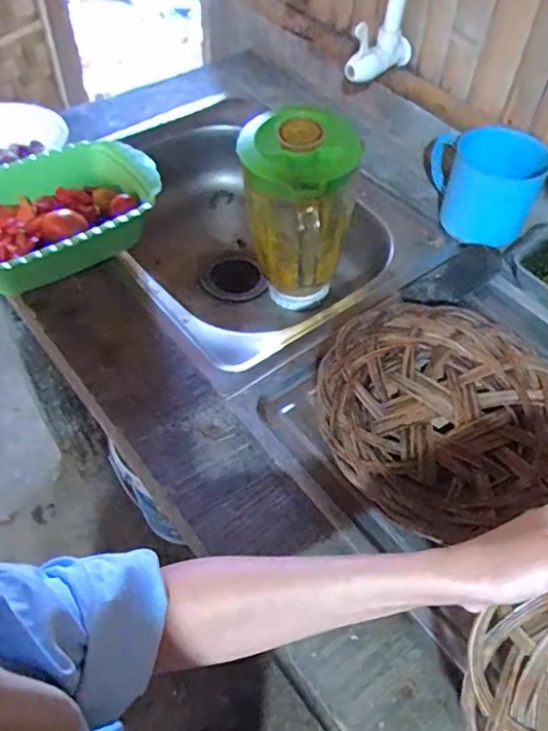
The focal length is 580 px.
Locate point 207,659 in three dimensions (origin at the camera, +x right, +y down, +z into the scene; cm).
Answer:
(-4.2, 18.8, 36.9)

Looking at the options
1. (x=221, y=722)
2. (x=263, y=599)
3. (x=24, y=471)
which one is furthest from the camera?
(x=24, y=471)

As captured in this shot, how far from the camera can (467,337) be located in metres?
0.606

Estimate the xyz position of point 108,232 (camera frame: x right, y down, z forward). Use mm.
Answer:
(-188, -151, 656)

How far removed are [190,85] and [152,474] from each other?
72.5 centimetres

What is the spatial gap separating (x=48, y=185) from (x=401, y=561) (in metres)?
0.635

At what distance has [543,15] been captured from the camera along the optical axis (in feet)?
2.156

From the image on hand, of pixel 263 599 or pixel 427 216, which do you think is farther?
pixel 427 216

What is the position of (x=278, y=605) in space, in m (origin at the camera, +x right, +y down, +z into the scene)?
(0.003, 0.149, 0.359)

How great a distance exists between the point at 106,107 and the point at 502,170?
64.3cm

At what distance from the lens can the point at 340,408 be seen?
53.2 centimetres

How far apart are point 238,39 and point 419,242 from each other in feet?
1.922

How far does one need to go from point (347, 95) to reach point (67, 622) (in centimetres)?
90.1

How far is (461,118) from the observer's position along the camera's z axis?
0.802 meters

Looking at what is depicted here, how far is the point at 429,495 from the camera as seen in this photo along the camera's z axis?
493mm

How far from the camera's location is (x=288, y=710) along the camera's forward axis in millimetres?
1203

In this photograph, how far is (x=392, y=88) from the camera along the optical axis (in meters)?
0.888

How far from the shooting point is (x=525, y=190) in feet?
2.341

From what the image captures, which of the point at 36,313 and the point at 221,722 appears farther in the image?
the point at 221,722

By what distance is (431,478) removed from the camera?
508 millimetres

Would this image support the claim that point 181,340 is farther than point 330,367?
Yes

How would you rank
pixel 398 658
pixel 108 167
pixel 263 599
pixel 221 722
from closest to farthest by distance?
pixel 263 599, pixel 398 658, pixel 108 167, pixel 221 722

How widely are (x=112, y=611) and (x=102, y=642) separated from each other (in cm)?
1.7
